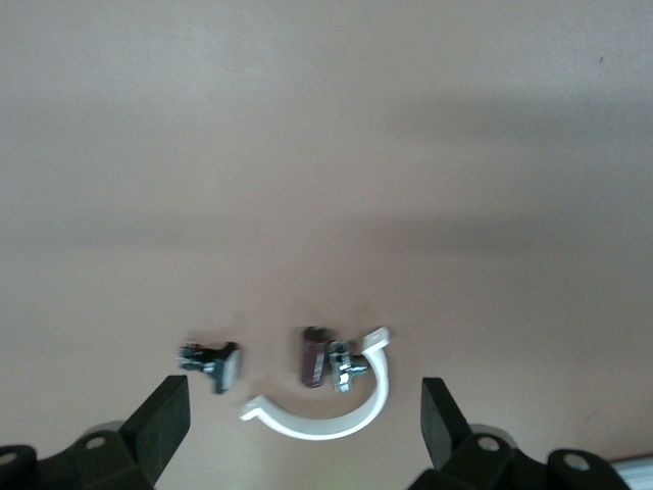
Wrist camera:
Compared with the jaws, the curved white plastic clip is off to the left.
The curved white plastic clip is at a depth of 470 mm.
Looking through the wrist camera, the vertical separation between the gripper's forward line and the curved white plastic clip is 177 mm down.
